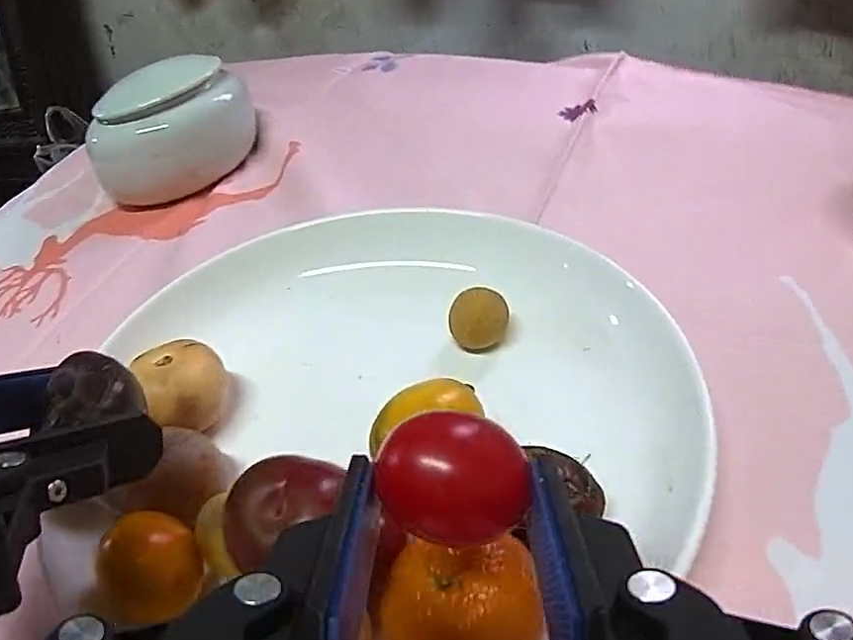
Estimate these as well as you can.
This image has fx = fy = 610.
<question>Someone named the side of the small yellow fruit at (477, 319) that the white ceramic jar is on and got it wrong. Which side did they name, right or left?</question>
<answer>right</answer>
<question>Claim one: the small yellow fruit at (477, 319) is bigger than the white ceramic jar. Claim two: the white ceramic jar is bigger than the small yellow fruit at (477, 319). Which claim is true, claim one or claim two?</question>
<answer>claim two</answer>
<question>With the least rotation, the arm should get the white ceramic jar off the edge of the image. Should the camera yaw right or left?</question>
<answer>right</answer>
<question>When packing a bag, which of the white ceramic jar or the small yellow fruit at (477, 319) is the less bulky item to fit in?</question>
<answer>the small yellow fruit</answer>
